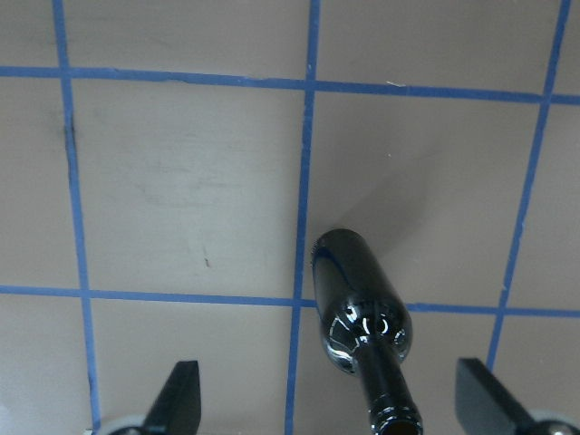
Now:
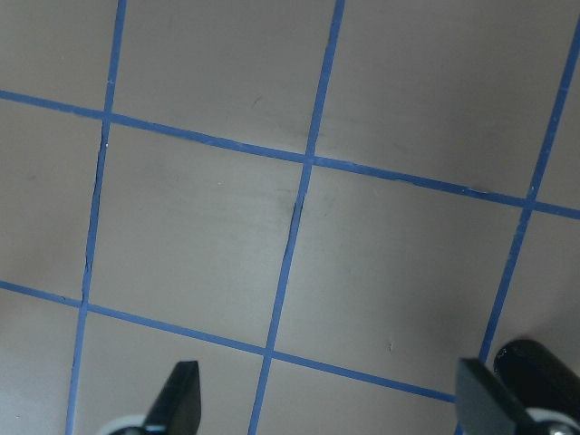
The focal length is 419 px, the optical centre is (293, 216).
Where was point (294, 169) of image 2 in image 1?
[52, 87]
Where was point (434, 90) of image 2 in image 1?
out of view
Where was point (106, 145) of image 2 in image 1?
out of view
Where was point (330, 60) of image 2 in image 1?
out of view
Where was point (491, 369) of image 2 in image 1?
[310, 266]
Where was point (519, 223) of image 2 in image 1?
[305, 107]
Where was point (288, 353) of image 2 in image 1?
[106, 290]
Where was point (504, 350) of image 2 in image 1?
[316, 242]
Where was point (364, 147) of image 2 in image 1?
[122, 48]
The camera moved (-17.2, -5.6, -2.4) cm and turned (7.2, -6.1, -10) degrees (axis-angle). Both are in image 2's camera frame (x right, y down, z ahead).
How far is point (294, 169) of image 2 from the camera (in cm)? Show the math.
Match in image 1: (52, 87)
Lens distortion: small
Without the rotation = (52, 87) rotated by (-7.2, 6.1, 10) degrees = (134, 115)
Parallax in x = 134 − 294 = -160 px
Pixels from centre = 134 − 293 = -159 px
Depth = (focal length × move right − pixels from centre × move ahead) ÷ parallax = (419 × (-17.2) − (-159) × (-2.4)) ÷ (-160) = (-7206.8 − 381.6) ÷ (-160) = -7588.4 ÷ (-160) = 47.4 cm
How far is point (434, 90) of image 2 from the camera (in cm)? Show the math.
Match in image 1: out of view, so can't triangulate
Estimated depth ≈ 44.0 cm
